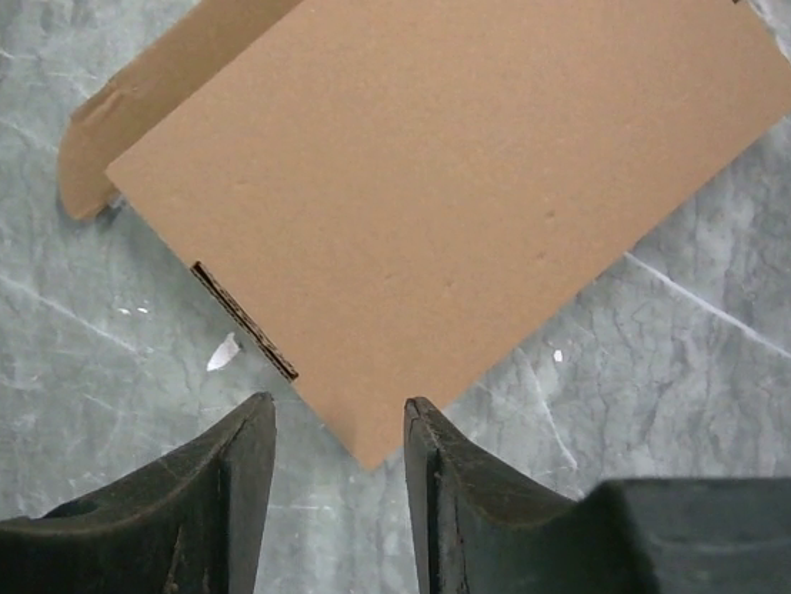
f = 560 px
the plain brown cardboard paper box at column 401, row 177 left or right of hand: Right.
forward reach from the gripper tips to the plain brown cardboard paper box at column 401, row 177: 0.073 metres.
